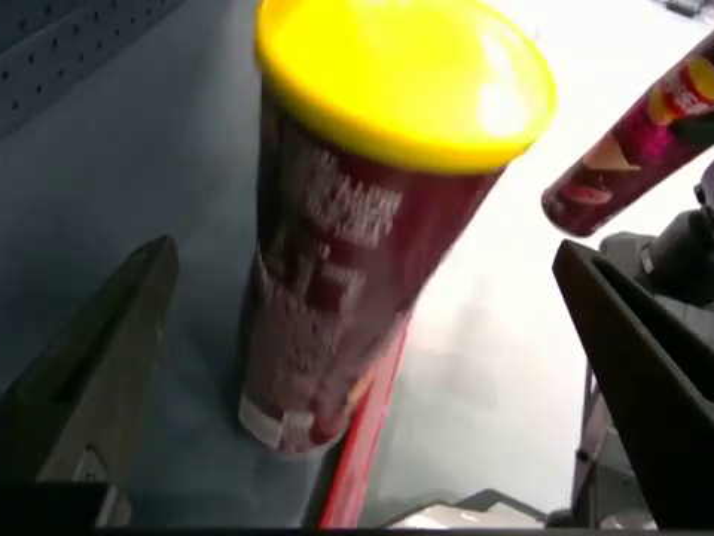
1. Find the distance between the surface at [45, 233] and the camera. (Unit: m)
The surface at [45, 233] sits about 0.295 m away.
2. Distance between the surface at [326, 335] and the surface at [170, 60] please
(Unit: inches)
Close to 15.2 in.
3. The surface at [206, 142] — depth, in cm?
Close to 37.7 cm.
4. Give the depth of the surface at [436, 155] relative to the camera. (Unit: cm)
Maybe 9.6 cm.
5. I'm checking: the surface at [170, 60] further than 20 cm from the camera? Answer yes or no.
yes
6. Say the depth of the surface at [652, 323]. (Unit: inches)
Around 3.9 in.
